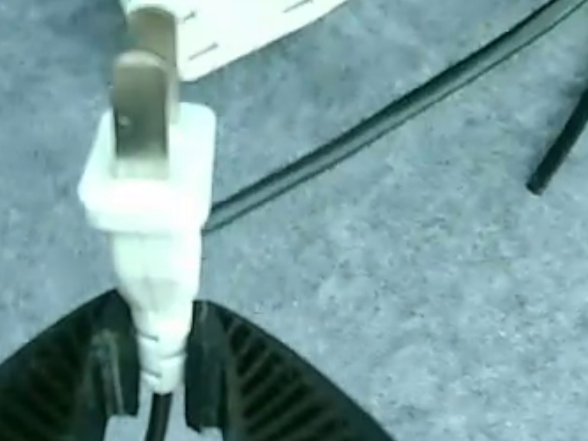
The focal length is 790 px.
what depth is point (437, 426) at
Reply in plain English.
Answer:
It's 24.2 centimetres away.
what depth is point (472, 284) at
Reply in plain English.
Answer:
I'd estimate 21.9 centimetres.
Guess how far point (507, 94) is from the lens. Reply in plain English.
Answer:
Depth: 19.4 centimetres.
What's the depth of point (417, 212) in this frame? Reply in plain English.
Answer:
It's roughly 20.7 centimetres from the lens.
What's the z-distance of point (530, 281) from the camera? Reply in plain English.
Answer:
Its depth is about 21.9 centimetres.
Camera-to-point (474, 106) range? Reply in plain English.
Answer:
19.5 centimetres or so.
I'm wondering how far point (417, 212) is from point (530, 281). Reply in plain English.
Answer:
It's about 3.8 centimetres.
